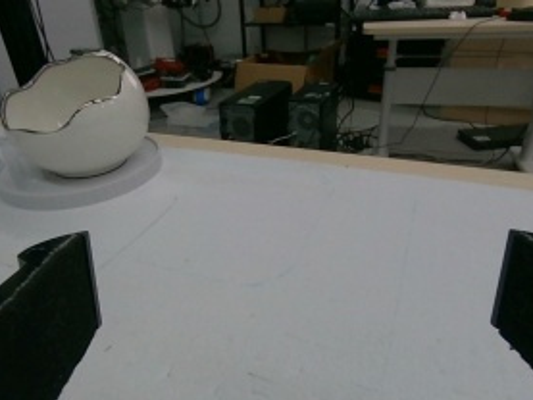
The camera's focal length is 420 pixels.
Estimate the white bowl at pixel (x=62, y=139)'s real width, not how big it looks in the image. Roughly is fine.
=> 5 inches.
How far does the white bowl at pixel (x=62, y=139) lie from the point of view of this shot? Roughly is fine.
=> 14 inches.
